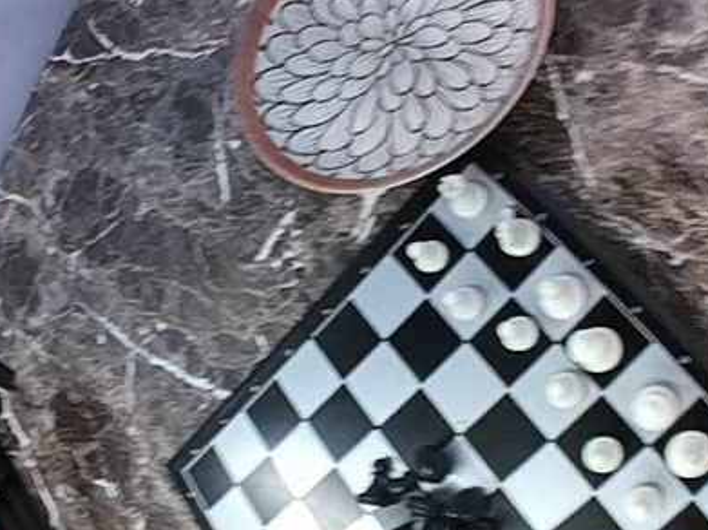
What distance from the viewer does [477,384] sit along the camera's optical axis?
0.287m

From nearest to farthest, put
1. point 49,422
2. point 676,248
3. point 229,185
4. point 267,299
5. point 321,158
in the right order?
point 676,248
point 321,158
point 267,299
point 229,185
point 49,422

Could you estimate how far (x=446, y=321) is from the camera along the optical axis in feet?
0.989

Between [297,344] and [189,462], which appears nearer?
[297,344]

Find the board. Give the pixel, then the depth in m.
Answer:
(346, 386), 0.323 m

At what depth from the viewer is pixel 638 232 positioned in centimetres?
27.7

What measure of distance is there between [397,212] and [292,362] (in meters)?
0.102

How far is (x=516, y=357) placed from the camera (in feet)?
0.917

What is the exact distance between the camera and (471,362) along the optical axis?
0.291 meters

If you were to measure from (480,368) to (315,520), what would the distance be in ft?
0.402

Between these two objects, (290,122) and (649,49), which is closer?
(649,49)

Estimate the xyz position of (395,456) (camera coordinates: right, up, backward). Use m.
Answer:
(0.021, -0.096, -0.301)

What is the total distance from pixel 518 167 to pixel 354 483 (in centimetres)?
18.1

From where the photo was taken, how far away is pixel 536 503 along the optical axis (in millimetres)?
261

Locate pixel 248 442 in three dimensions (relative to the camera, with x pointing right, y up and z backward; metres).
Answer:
(-0.061, -0.104, -0.349)

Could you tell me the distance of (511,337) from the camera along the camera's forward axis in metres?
0.278

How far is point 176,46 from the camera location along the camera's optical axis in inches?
19.01

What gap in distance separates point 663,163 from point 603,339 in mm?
94
